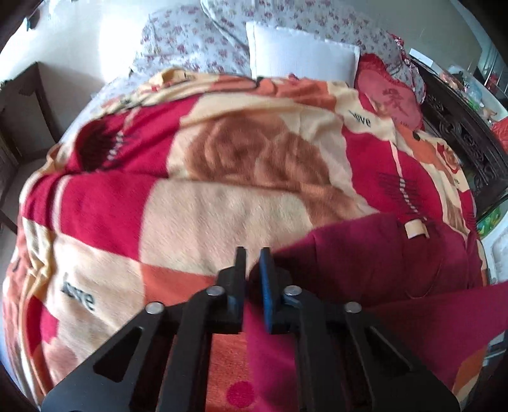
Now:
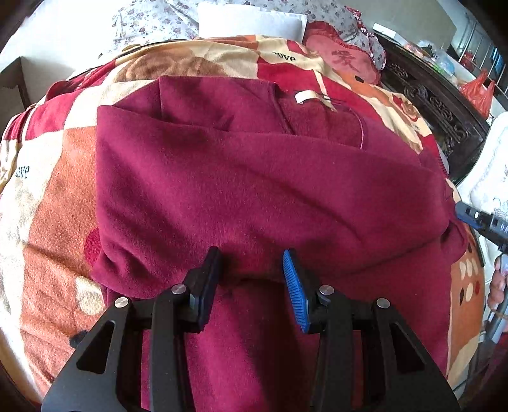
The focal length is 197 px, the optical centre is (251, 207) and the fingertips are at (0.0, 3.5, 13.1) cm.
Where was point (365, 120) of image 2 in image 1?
[444, 240]
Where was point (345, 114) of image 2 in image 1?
[436, 240]
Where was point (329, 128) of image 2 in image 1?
[427, 268]
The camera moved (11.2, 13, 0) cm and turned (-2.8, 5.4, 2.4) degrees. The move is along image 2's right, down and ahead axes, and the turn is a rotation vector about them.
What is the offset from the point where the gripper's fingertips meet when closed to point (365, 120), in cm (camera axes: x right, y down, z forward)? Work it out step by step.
Same point in image 1: (444, 240)
Lens distortion: too large to triangulate
Depth: about 18.8 cm
Right of the camera: about 13.5 cm
Down from the camera: about -10.4 cm
Offset = (right, down, depth) - fingertips = (13.5, -10.4, 18.8) - (0.0, 3.5, 13.1) = (13.5, -13.9, 5.7) cm
Between the fingers? no
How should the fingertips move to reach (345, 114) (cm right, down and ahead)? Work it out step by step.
Same point in image 1: (436, 240)
Lens distortion: too large to triangulate
Depth: about 18.6 cm
Right of the camera: about 10.6 cm
Down from the camera: about -10.5 cm
Offset = (right, down, depth) - fingertips = (10.6, -10.5, 18.6) - (0.0, 3.5, 13.1) = (10.6, -14.0, 5.5) cm
Between the fingers? no
